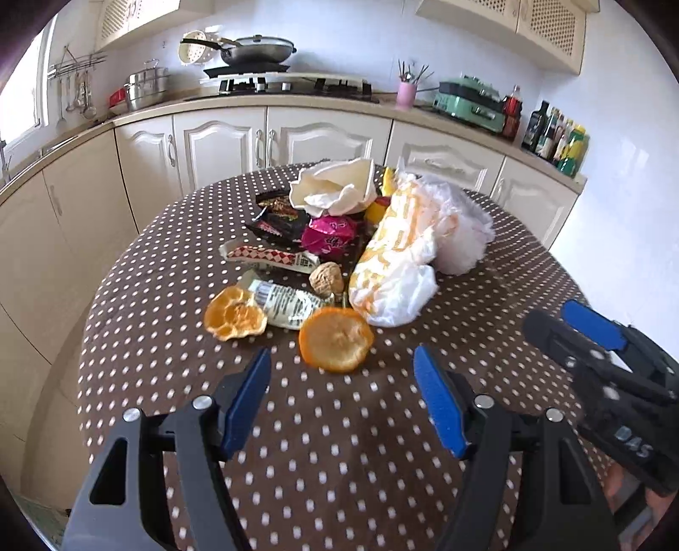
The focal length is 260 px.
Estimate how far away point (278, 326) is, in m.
0.167
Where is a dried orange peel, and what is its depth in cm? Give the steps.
Position in the image: (335, 339)
Edge pixels: (301, 327), (369, 349)
Size in the image = sqrt((369 - 301)**2 + (349 - 327)**2) = 71 px
Actual size ~ 4.1 cm
Depth = focal length * actual size / size in the image = 260 * 4.1 / 71 = 15.0 cm
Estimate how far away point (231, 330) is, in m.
0.155
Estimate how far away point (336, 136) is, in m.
0.744
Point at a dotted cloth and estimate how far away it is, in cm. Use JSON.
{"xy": [343, 463], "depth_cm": 10.8}
